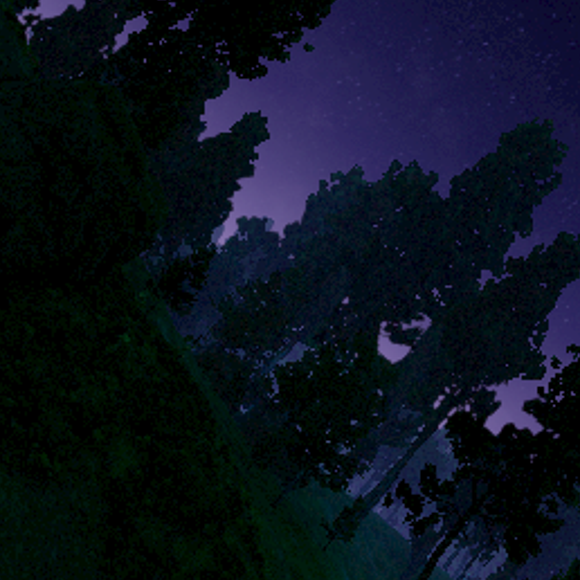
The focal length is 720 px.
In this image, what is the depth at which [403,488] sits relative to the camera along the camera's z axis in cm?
4314

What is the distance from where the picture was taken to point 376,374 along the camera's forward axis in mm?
79590

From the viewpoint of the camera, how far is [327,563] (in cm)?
6315

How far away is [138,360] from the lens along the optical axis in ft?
56.2

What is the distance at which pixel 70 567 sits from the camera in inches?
525

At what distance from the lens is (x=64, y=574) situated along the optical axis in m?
13.1

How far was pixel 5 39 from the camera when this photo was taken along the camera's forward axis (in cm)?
1861

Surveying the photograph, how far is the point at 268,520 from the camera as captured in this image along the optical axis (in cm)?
5012

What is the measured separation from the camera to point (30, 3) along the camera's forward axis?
251 feet

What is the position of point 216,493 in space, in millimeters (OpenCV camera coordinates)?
(-1349, 4446, 17601)
